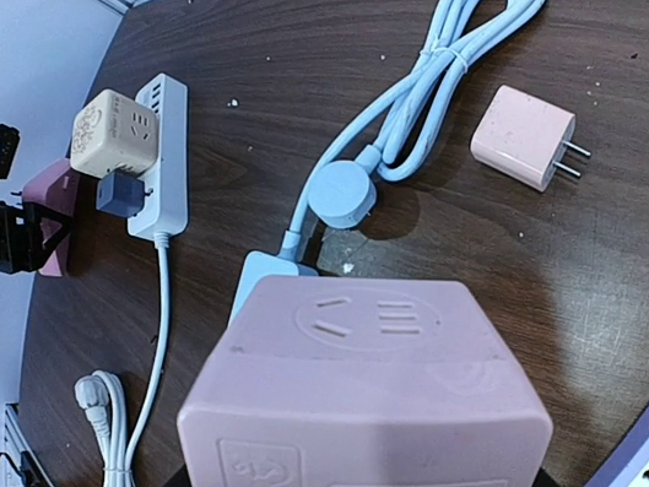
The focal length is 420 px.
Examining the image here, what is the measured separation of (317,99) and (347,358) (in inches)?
9.99

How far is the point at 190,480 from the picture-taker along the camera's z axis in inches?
2.63

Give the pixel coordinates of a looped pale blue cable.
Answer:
(439, 65)

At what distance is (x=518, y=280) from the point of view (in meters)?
0.198

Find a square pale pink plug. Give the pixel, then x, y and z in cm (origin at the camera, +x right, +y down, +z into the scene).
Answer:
[523,136], at (9.7, -5.2, 18.3)

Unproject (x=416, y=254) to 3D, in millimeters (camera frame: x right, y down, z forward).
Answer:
(52, 6, 231)

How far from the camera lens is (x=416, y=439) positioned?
0.055m

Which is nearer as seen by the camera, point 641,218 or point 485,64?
point 641,218

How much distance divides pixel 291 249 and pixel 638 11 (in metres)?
0.270

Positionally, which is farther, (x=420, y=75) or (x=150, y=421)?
(x=150, y=421)

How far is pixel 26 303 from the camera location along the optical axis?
0.532m

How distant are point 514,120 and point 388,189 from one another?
0.088m

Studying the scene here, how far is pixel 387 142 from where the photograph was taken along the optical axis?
229 mm

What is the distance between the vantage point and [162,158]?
1.095 feet

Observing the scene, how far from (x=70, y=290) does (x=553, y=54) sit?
540 mm

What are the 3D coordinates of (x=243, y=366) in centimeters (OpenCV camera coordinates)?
(-1.3, 2.0, 6.6)

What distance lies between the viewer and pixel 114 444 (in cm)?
32.6

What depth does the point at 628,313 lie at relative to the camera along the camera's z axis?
16.4 centimetres

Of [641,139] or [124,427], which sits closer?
[641,139]
